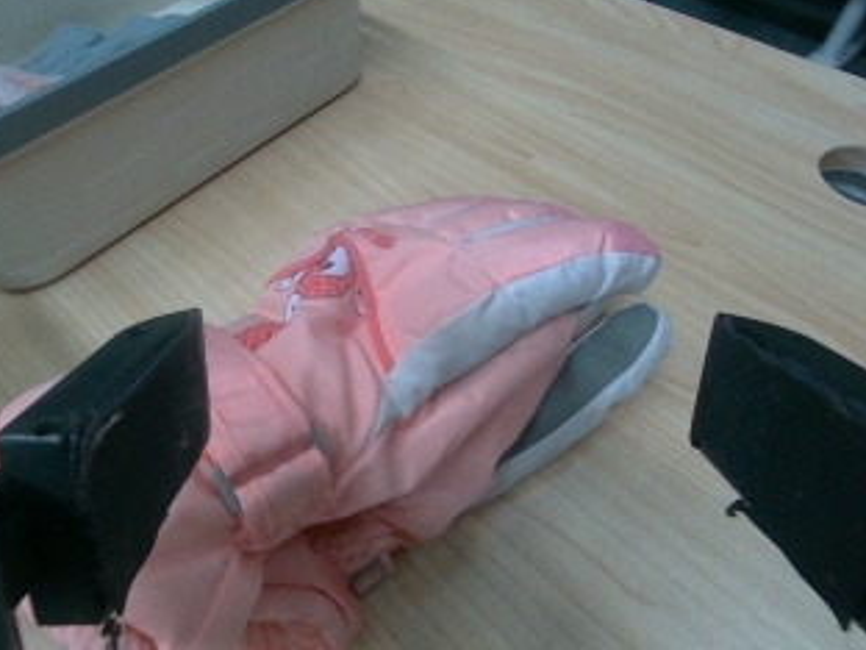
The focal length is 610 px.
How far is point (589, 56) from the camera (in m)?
0.39
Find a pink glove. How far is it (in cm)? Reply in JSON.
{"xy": [384, 370], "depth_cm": 16.3}
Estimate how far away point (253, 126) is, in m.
0.33
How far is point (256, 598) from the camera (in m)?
0.15
